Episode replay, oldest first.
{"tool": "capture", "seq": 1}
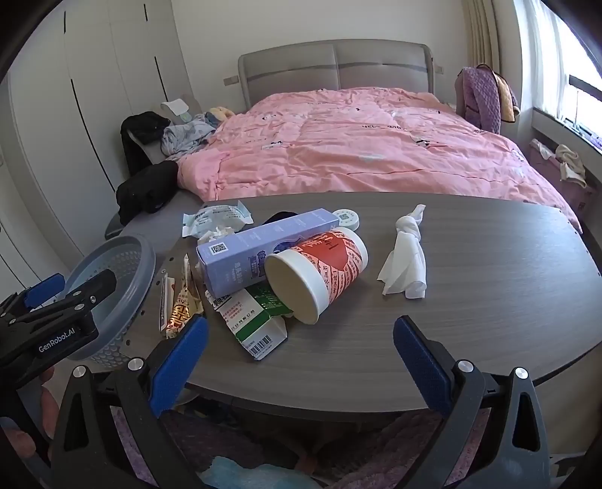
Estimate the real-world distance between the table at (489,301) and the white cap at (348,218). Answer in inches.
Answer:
8.1
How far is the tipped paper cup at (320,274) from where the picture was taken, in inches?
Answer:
7.1
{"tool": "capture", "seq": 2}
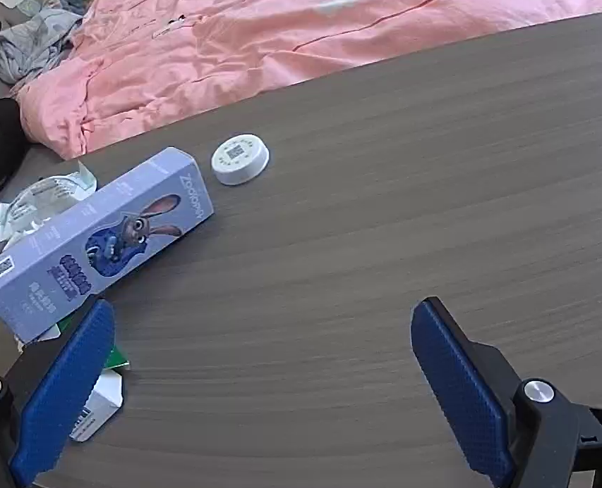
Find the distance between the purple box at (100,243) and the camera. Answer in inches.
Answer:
8.9
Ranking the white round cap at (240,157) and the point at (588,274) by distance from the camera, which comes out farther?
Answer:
white round cap at (240,157)
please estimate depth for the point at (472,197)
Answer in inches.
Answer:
8.6
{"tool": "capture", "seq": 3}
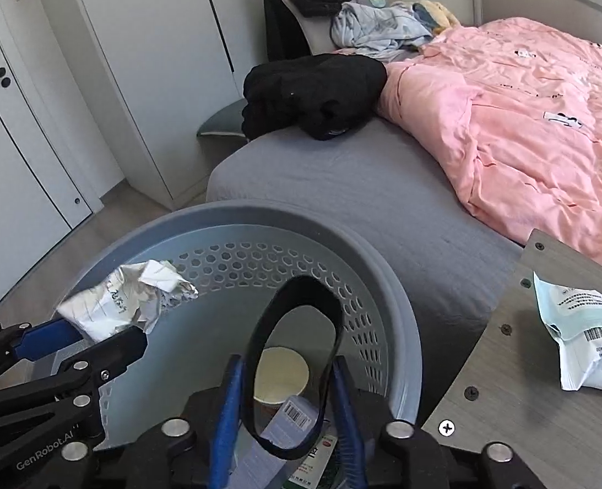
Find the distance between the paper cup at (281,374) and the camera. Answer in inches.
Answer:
13.5
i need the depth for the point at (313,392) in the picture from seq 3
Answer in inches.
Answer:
13.1
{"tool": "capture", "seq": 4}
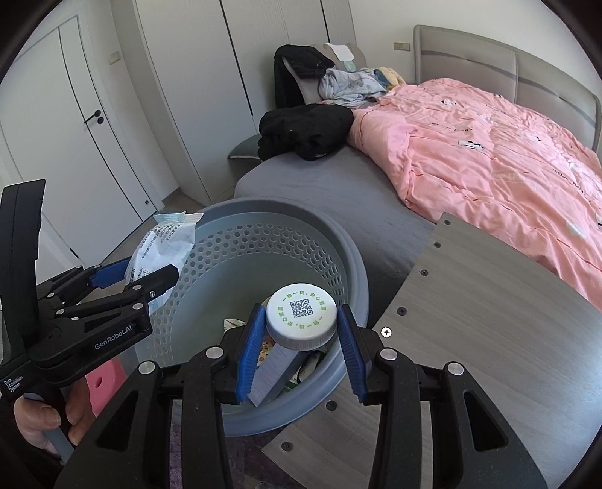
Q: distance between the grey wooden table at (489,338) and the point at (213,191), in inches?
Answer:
60.0
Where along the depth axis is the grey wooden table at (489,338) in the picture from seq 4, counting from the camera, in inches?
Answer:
5.6
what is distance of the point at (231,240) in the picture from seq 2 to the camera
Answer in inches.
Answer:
10.3
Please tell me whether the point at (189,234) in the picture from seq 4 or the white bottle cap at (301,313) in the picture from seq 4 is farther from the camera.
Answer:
point at (189,234) in the picture from seq 4
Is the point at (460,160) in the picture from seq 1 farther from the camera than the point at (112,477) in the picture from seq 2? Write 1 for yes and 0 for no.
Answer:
1
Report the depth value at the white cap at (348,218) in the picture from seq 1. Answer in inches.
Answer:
11.7
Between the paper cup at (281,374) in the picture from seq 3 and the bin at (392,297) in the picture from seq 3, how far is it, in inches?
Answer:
8.3
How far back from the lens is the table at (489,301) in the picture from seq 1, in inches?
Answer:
7.3
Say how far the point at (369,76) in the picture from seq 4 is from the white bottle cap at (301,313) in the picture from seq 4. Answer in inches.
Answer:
63.3
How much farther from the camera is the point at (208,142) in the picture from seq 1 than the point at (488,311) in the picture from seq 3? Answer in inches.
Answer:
36.2
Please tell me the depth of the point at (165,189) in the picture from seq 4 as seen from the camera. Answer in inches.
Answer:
63.1
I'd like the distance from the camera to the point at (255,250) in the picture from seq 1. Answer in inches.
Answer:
8.0
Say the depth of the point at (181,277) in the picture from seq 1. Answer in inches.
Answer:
11.1
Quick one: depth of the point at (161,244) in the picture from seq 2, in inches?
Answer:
10.2
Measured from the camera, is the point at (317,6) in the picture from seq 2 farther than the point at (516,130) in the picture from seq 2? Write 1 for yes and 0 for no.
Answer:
1
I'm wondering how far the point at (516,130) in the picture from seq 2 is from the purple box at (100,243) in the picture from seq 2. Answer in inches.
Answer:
9.9
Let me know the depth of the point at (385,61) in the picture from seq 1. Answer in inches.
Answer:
57.1
